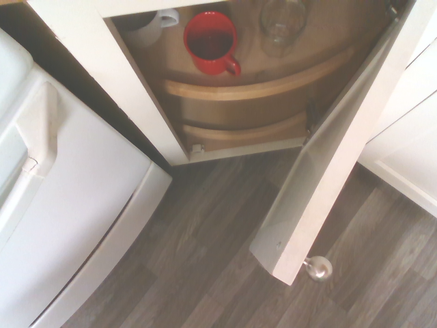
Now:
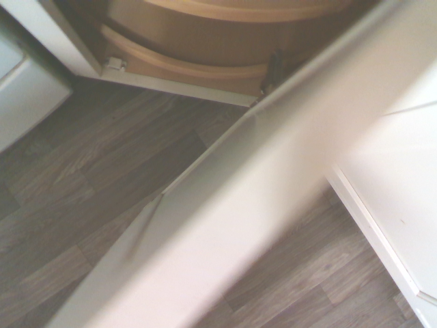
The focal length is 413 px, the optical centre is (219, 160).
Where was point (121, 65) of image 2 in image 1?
[201, 148]
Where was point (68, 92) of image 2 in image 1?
[171, 180]
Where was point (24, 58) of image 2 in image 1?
[150, 162]
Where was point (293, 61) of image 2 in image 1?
[322, 102]
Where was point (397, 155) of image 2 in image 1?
[423, 139]
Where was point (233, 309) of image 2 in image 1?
[346, 310]
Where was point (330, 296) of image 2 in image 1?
[423, 275]
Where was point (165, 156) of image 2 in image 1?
[250, 204]
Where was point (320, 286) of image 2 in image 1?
[411, 269]
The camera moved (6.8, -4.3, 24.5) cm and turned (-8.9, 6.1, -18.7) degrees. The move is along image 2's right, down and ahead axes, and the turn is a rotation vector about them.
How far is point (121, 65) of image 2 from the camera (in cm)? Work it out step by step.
Match in image 1: (201, 148)
Lens distortion: small
With the camera's turn undone = (201, 148) rotated by (8.9, -6.1, 18.7) degrees = (172, 71)
Shift in x = 172 - 121 = 51 px
Pixels from centre = 172 - 219 = -47 px
Depth = (focal length * move right - pixels from centre * move ahead) / shift = (413 * 6.8 - (-47) * 24.5) / 51 = (2808.4 - (-1151.5)) / 51 = 3959.9 / 51 = 77.6 cm
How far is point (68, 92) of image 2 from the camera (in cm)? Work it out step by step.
Match in image 1: (171, 180)
Lens distortion: small
With the camera's turn undone = (171, 180) rotated by (8.9, -6.1, 18.7) degrees = (132, 92)
Shift in x = 132 - 68 = 64 px
Pixels from centre = 132 - 219 = -87 px
Depth = (focal length * move right - pixels from centre * move ahead) / shift = (413 * 6.8 - (-87) * 24.5) / 64 = (2808.4 - (-2131.5)) / 64 = 4939.9 / 64 = 77.2 cm
